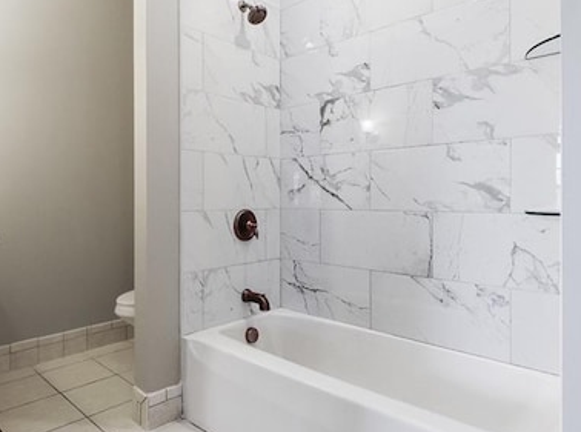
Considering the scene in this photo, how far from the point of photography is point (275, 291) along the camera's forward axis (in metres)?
2.33

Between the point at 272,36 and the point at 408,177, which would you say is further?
the point at 272,36

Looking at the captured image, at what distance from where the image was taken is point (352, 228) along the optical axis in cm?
207

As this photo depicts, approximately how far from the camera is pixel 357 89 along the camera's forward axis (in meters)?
2.03

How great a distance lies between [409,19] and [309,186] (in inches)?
35.5

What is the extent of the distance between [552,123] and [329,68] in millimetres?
1017

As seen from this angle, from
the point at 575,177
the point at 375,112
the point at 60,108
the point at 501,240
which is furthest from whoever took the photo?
the point at 60,108

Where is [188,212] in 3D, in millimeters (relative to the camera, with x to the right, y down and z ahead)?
(-490, -16, 1870)

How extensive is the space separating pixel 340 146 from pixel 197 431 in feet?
4.92

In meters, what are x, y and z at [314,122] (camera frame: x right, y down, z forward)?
(0.11, -0.50, 2.19)

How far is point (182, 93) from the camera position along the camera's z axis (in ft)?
6.01

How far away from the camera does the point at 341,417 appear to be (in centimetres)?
134

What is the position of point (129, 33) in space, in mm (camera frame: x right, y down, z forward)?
(-1165, -1318, 2794)

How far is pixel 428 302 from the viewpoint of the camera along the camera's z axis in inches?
72.6

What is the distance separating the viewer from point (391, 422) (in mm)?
1242

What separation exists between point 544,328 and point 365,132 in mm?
1064

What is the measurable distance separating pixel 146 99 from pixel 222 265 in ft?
2.85

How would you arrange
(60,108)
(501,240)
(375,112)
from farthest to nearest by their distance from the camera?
(60,108), (375,112), (501,240)

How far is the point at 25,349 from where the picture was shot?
2.29 m

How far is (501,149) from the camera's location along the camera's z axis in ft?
5.40

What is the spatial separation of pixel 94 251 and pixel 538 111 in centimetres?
254

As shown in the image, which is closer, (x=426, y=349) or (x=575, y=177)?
(x=575, y=177)
